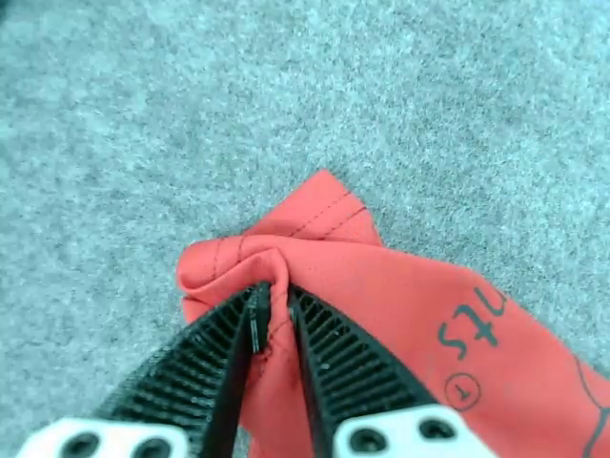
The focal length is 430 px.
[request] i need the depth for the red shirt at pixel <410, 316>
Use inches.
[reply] 5.3 in
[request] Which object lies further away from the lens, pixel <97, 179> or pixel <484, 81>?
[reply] pixel <484, 81>
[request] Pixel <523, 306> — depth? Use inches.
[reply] 6.0 in
